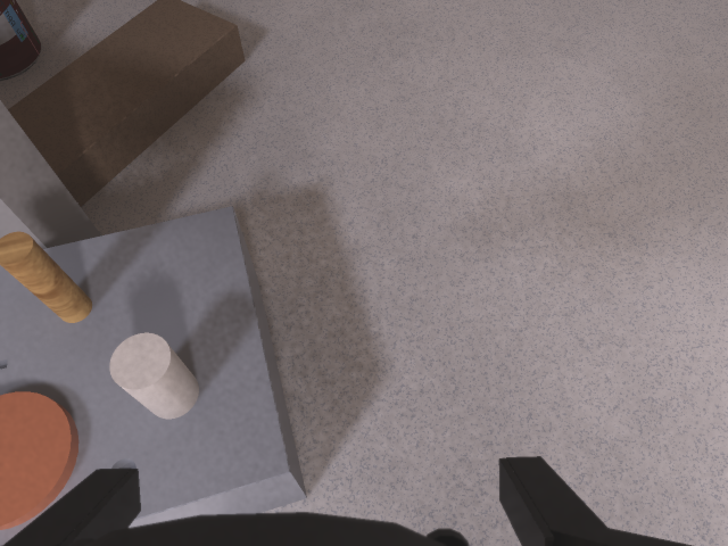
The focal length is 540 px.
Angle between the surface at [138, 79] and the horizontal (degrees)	0
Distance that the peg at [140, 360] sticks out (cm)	4
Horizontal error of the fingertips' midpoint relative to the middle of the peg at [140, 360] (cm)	9
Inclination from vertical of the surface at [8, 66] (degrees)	0
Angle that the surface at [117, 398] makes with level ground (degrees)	0
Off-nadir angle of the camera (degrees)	30
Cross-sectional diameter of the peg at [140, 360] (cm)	2
